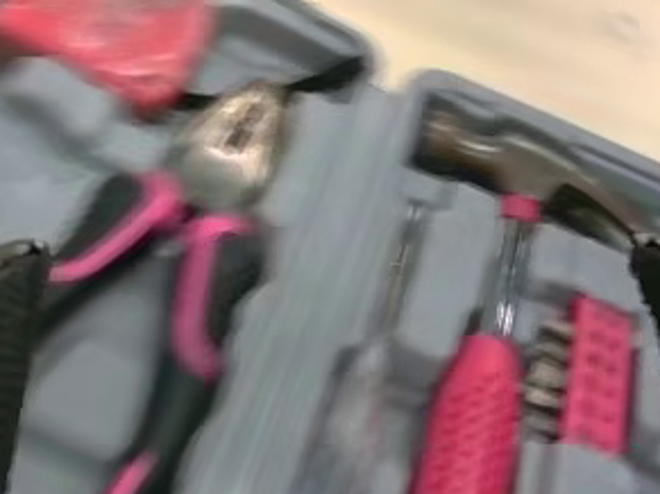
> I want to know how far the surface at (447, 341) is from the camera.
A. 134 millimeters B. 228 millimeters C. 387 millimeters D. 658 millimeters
B
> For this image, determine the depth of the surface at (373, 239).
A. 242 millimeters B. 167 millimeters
A
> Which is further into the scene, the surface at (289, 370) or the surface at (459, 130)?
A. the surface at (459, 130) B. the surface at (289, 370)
A
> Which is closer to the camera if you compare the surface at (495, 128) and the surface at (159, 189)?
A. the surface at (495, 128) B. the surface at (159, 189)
B
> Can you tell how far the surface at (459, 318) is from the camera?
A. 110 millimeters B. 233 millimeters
B
